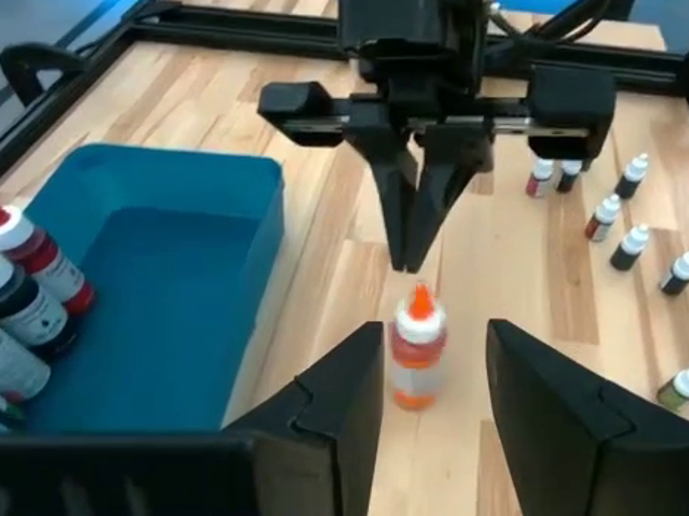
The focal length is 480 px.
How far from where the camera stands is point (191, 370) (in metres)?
0.37

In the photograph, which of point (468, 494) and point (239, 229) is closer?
point (468, 494)

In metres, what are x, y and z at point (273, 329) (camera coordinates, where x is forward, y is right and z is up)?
(0.385, -0.055, -0.056)

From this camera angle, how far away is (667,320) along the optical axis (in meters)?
0.36

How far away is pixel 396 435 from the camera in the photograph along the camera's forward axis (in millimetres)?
326

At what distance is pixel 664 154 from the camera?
0.49 metres

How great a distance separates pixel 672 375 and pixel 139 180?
0.48 meters

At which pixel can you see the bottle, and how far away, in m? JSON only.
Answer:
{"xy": [415, 350], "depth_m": 0.272}

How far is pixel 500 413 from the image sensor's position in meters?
0.09

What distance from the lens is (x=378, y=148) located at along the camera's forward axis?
9.85 inches

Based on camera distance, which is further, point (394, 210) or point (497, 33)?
point (497, 33)

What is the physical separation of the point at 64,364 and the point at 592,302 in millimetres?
417

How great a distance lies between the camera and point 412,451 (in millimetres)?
318

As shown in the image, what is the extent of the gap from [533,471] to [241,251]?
38.3 centimetres

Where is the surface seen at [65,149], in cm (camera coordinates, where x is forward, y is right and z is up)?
(54.0, -29.5, 11.5)

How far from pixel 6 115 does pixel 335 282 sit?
221.8 cm

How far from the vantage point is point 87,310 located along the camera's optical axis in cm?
40.6

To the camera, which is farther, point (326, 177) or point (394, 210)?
point (326, 177)
